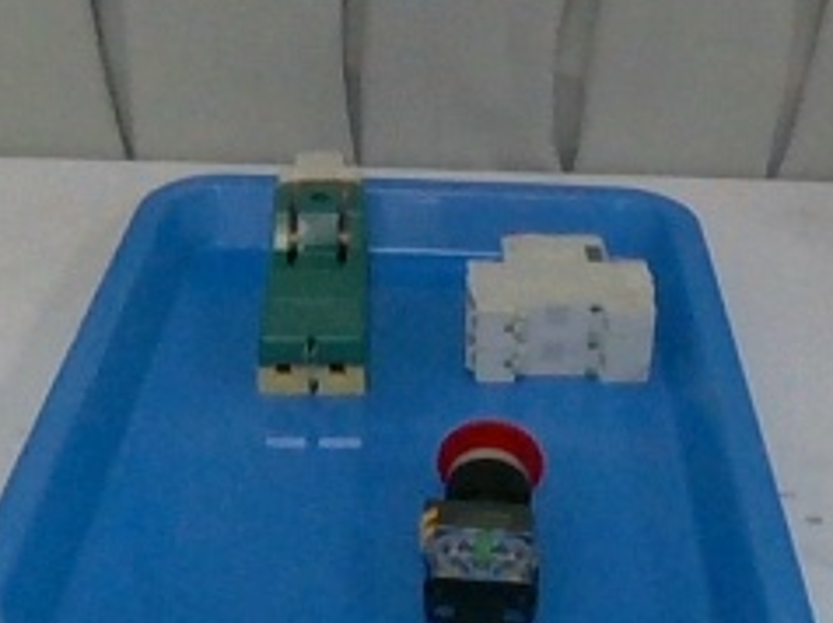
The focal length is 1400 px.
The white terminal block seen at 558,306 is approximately 7.6 cm in width.
